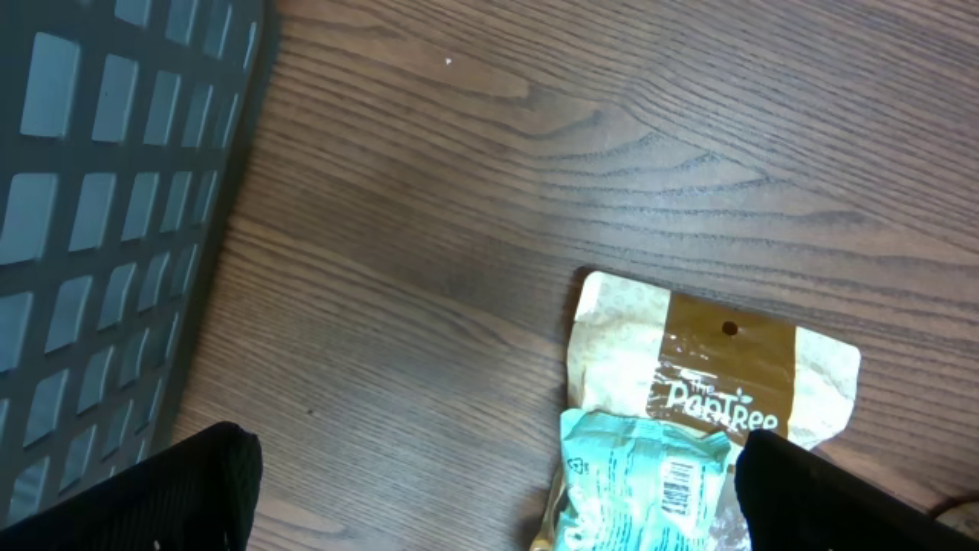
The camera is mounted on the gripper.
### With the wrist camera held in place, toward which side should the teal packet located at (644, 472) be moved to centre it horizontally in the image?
left

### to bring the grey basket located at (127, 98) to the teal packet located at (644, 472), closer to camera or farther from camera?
farther

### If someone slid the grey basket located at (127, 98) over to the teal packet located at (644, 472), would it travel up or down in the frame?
down

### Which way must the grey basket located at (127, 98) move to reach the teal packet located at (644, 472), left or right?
right

